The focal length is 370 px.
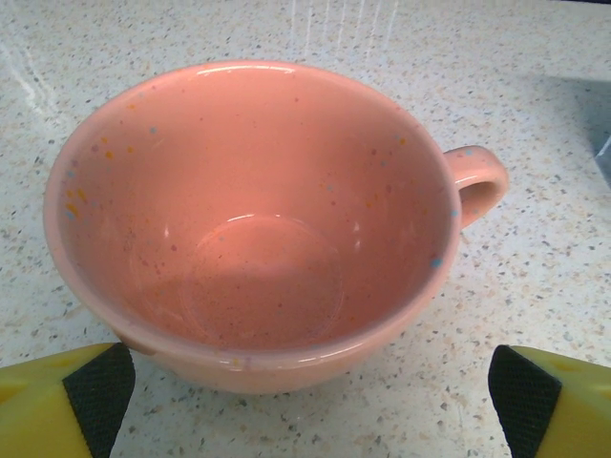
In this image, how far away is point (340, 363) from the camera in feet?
0.270

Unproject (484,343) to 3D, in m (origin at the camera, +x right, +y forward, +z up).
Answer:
(0.080, 0.165, -0.052)

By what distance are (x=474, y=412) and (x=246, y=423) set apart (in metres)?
0.090

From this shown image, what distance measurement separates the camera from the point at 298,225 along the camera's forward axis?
0.174m

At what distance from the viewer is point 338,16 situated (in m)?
0.336

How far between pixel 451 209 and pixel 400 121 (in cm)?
4.2

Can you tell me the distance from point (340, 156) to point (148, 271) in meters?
0.086

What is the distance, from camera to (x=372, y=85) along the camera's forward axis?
10.86 inches

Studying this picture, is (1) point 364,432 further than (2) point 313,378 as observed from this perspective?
Yes

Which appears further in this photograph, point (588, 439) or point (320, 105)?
point (320, 105)

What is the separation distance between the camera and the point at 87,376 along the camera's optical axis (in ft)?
0.247

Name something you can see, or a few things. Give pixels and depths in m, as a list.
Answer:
- pink cup (258,219): 0.174 m

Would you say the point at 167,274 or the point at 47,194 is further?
the point at 167,274

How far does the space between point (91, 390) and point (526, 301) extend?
183 mm

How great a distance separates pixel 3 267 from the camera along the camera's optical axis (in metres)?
0.170

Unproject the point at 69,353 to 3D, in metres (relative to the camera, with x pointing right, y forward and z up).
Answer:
(-0.053, 0.083, -0.028)

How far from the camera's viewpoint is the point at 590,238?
205 millimetres

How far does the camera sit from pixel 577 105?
0.280 m
